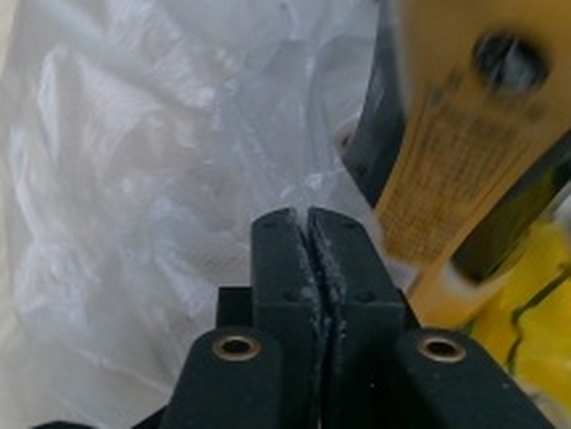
(1) Depth to the spot at pixel x=374, y=253, please.
Solution: 3.6 inches
(2) Next, the distance between the spot at pixel x=477, y=251 and the spot at pixel x=96, y=106.
Solution: 5.6 inches
(3) Check: the spot at pixel x=348, y=325 nearer than 2 inches to camera? Return a boolean.
Solution: false
(4) What's the camera depth reading for the spot at pixel x=174, y=103?
Solution: 8.2 inches
(5) Length of the straight line joining the spot at pixel x=174, y=103 and the spot at pixel x=156, y=290?
Solution: 2.9 inches
(6) How far off is the spot at pixel x=498, y=6 from whoever took this picture?
Solution: 3.1 inches
